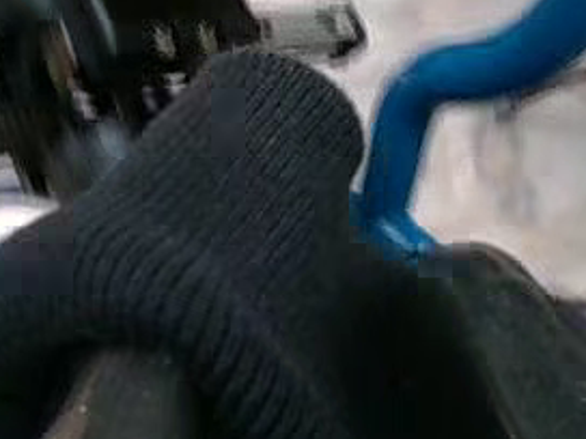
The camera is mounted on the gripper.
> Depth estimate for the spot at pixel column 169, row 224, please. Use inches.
3.1
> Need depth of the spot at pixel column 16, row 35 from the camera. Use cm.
16.6
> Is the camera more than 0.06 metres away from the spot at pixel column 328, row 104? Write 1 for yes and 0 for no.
1
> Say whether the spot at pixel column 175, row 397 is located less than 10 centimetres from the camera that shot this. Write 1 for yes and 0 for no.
1
